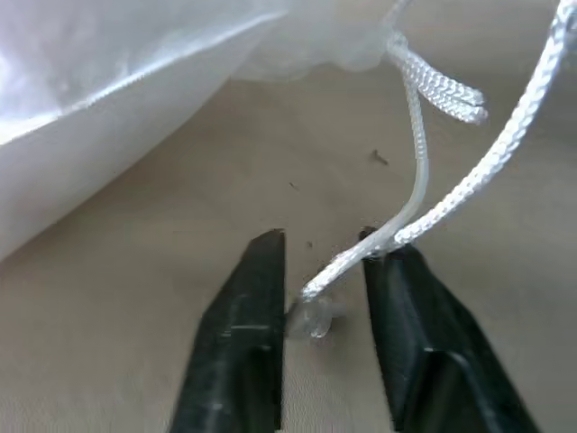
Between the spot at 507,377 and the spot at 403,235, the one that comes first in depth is the spot at 507,377.
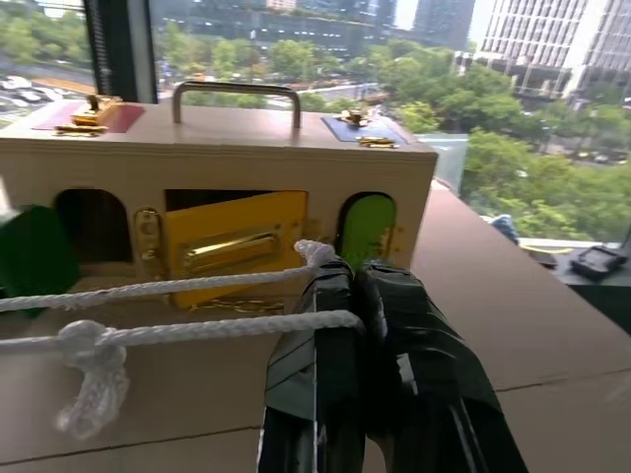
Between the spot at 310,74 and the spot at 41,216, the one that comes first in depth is the spot at 41,216.
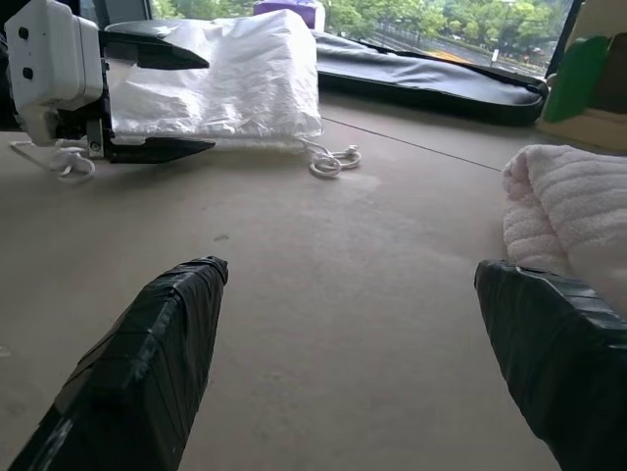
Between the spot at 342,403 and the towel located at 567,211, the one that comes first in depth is the spot at 342,403.
